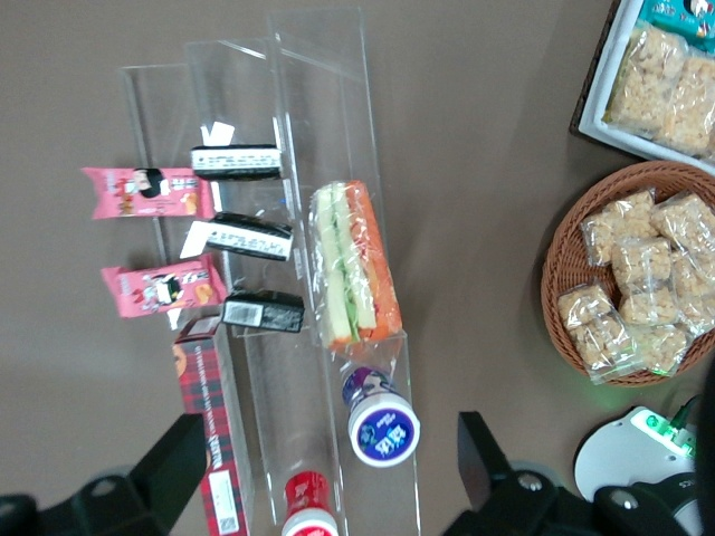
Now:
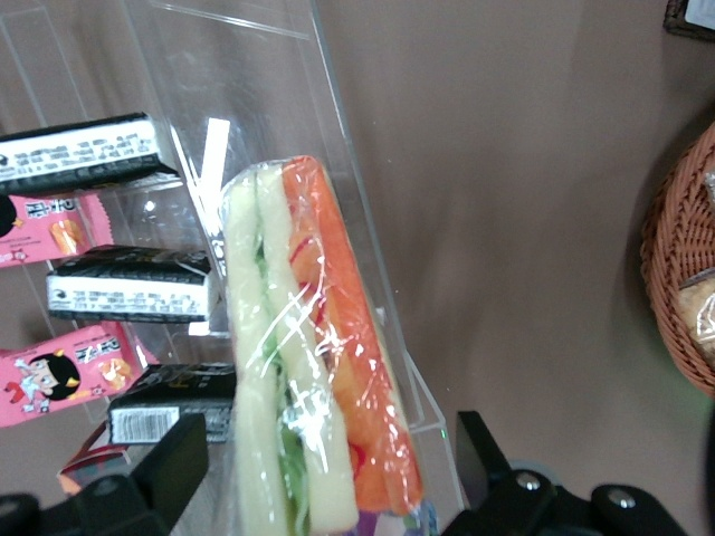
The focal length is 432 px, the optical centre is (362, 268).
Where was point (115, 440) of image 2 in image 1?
[224, 319]
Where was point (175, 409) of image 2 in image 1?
[261, 307]
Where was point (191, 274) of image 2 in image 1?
[283, 233]
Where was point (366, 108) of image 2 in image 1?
[380, 151]
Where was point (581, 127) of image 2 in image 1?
[513, 183]
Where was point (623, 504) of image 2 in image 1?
on the gripper
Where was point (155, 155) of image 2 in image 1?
[278, 168]
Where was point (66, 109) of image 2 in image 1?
[189, 122]
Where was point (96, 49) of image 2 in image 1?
[216, 88]
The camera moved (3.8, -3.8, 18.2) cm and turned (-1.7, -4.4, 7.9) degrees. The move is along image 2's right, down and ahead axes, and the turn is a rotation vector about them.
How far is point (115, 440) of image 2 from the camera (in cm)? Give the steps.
Same point in image 1: (224, 319)
Lens distortion: small
With the camera's turn undone = (224, 319) rotated by (1.7, 4.4, -7.9) degrees = (267, 321)
Shift in x = 267 - 115 = 152 px
Pixels from centre = 267 - 362 = -95 px
Depth = (focal length * move right - pixels from centre * move ahead) / shift = (432 * 3.8 - (-95) * 18.2) / 152 = (1641.6 - (-1729)) / 152 = 3370.6 / 152 = 22.2 cm
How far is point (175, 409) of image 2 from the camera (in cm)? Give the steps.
Same point in image 1: (261, 307)
Lens distortion: small
With the camera's turn undone = (261, 307) rotated by (1.7, 4.4, -7.9) degrees = (301, 305)
Shift in x = 301 - 175 = 126 px
Pixels from centre = 301 - 362 = -61 px
Depth = (focal length * move right - pixels from centre * move ahead) / shift = (432 * 3.8 - (-61) * 18.2) / 126 = (1641.6 - (-1110.2)) / 126 = 2751.8 / 126 = 21.8 cm
